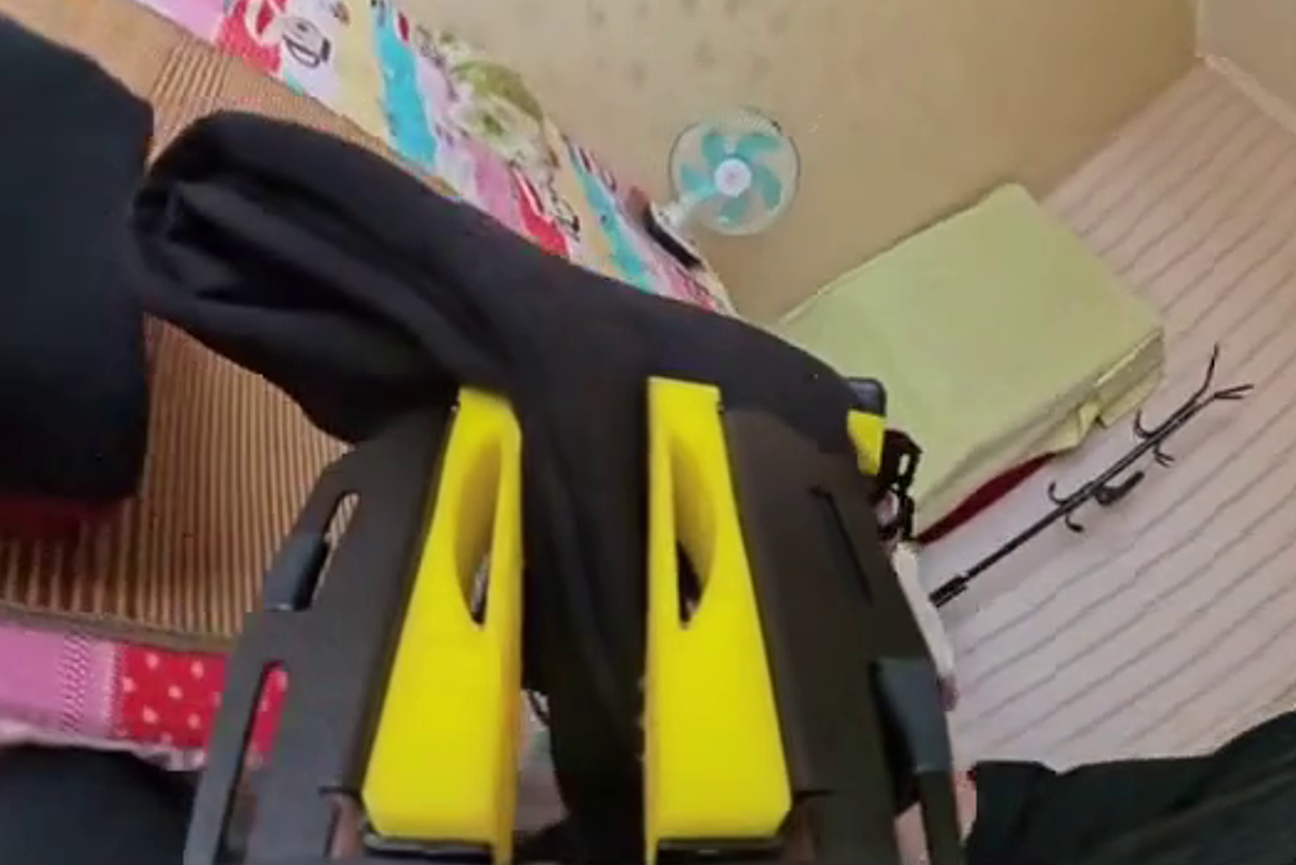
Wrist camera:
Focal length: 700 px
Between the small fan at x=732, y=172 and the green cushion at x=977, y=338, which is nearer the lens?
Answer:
small fan
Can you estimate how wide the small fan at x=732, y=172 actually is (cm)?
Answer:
39.3
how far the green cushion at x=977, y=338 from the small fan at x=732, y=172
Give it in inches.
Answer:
48.5
